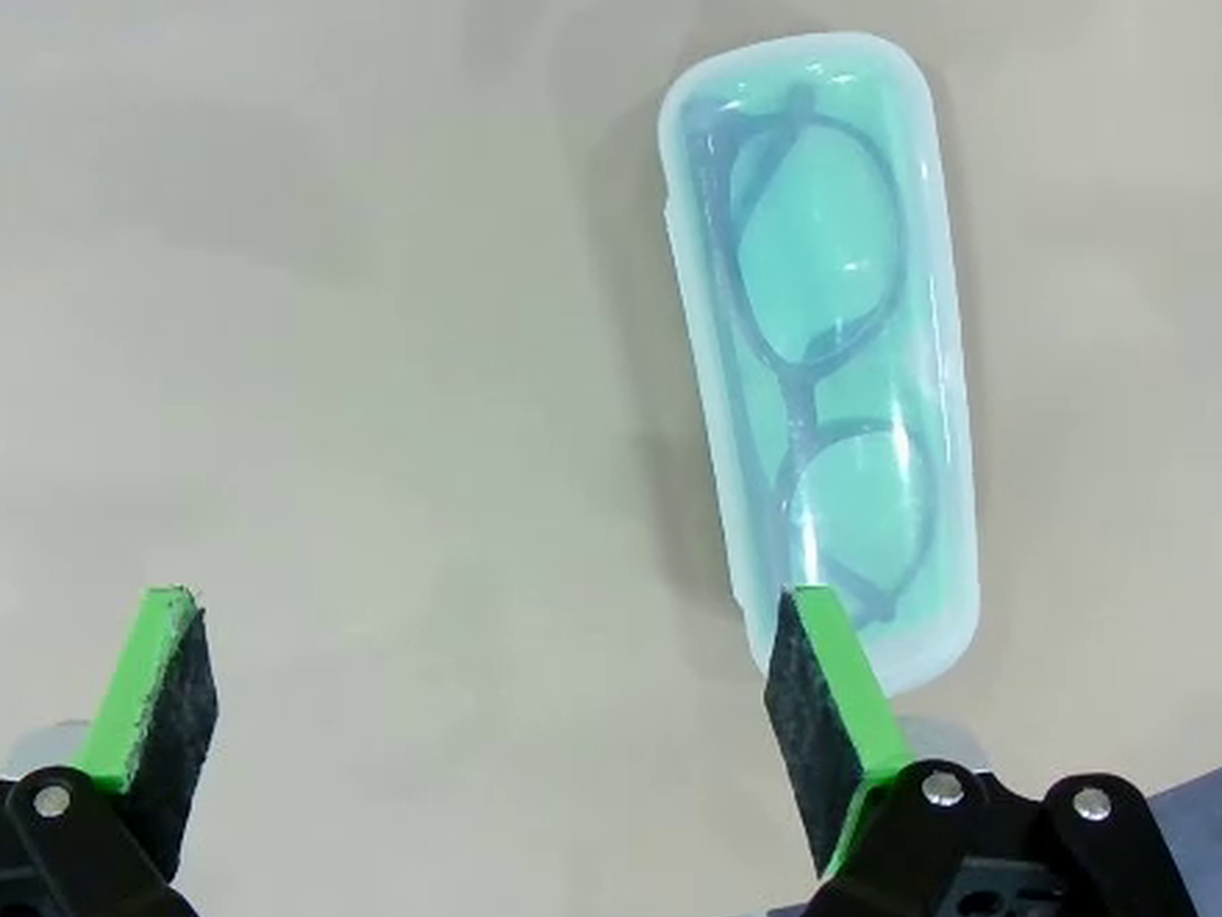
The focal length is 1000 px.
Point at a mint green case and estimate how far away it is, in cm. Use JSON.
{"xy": [817, 354], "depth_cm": 22.7}
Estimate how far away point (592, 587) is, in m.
0.270
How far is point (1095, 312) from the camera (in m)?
0.238
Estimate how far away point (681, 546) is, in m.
0.264
